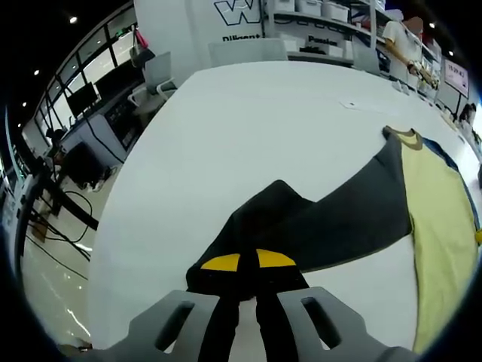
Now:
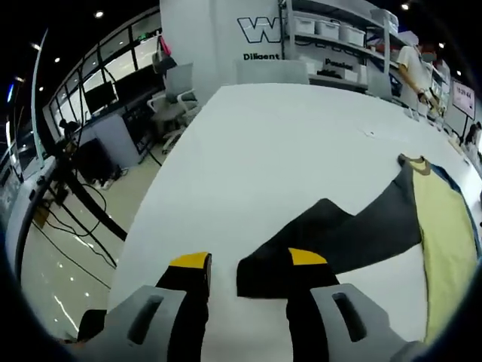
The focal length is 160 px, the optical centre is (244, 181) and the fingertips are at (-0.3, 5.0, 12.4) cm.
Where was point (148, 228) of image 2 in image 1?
[113, 232]
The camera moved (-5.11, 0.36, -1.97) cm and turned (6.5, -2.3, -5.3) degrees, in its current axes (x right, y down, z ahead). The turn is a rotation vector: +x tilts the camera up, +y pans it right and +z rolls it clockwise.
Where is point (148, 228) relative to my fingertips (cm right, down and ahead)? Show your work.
Same point in image 1: (113, 232)
Lens distortion: too large to triangulate
Estimated depth ≈ 17.1 cm
Right of the camera ≈ -12.3 cm
Down from the camera ≈ 6.1 cm
Offset = (right, down, depth) − fingertips = (-12.3, 6.1, 17.1) − (-0.3, 5.0, 12.4) = (-12.0, 1.1, 4.7) cm
Is that point where the fingertips would close? no
